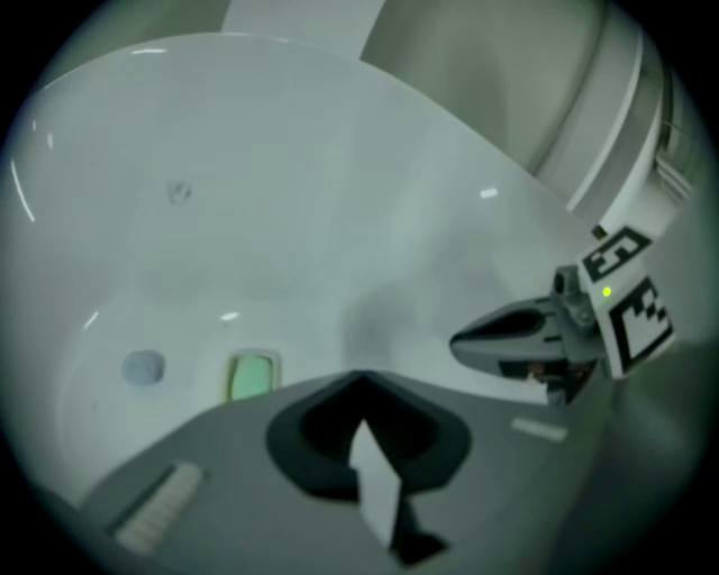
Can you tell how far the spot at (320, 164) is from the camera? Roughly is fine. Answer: The camera is 20 centimeters from the spot at (320, 164).
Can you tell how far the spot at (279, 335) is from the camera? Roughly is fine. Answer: The camera is 29 centimeters from the spot at (279, 335).
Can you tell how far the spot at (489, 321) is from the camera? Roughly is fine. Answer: The camera is 13 centimeters from the spot at (489, 321).
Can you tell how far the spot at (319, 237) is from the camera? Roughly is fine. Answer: The camera is 27 centimeters from the spot at (319, 237).
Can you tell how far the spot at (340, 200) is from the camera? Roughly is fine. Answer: The camera is 23 centimeters from the spot at (340, 200).
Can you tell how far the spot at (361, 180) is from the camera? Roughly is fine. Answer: The camera is 22 centimeters from the spot at (361, 180).
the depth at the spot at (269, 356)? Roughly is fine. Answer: Roughly 26 centimeters.
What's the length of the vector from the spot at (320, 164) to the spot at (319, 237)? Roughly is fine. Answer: ~11 centimeters
